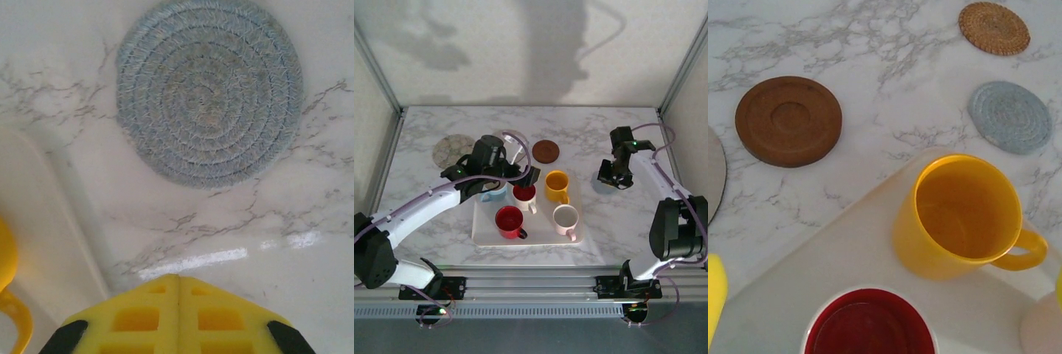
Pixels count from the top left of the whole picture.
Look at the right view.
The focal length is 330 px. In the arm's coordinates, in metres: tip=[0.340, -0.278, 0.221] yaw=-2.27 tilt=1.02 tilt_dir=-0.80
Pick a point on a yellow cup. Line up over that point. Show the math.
Yellow cup: at (964, 214)
Spot straight below the gripper: (849, 320)
Gap right in the image: about 0.100 m
Gap up in the image: about 0.094 m
Image right, in the arm's axes = (cos(yaw), sin(yaw)) = (cos(-2.27), sin(-2.27)) = (-0.644, -0.765)
Image up, in the arm's axes = (-sin(yaw), cos(yaw)) = (0.765, -0.644)
Move = gap right * image right + gap up * image up = 0.100 * (-0.644, -0.765) + 0.094 * (0.765, -0.644) = (0.008, -0.137) m
New position = tip + move = (0.340, -0.278) + (0.008, -0.137) = (0.348, -0.415) m
Distance to move = sqrt(0.008^2 + (-0.137)^2) = 0.137 m
Lined up already (within 0.02 m)? 0.137 >= 0.02, so no
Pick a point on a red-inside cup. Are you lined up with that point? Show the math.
Red-inside cup: at (869, 335)
Spot straight below the gripper: (849, 320)
Gap right in the image: about 0.017 m
Gap up in the image: about -0.011 m
Image right, in the arm's axes = (cos(yaw), sin(yaw)) = (cos(-2.27), sin(-2.27)) = (-0.644, -0.765)
Image up, in the arm's axes = (-sin(yaw), cos(yaw)) = (0.765, -0.644)
Move = gap right * image right + gap up * image up = 0.017 * (-0.644, -0.765) + (-0.011) * (0.765, -0.644) = (-0.019, -0.006) m
New position = tip + move = (0.340, -0.278) + (-0.019, -0.006) = (0.321, -0.284) m
Distance to move = sqrt((-0.019)^2 + (-0.006)^2) = 0.01992 m
Lined up (within 0.02 m)? 0.01992 < 0.02, so yes
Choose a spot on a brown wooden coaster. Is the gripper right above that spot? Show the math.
Brown wooden coaster: at (789, 119)
Spot straight below the gripper: (849, 320)
Gap right in the image: about -0.077 m
Gap up in the image: about 0.191 m
Image right, in the arm's axes = (cos(yaw), sin(yaw)) = (cos(-2.27), sin(-2.27)) = (-0.644, -0.765)
Image up, in the arm's axes = (-sin(yaw), cos(yaw)) = (0.765, -0.644)
Move = gap right * image right + gap up * image up = -0.077 * (-0.644, -0.765) + 0.191 * (0.765, -0.644) = (0.196, -0.064) m
New position = tip + move = (0.340, -0.278) + (0.196, -0.064) = (0.536, -0.342) m
Distance to move = sqrt(0.196^2 + (-0.064)^2) = 0.206 m
Lined up (within 0.02 m)? 0.206 >= 0.02, so no
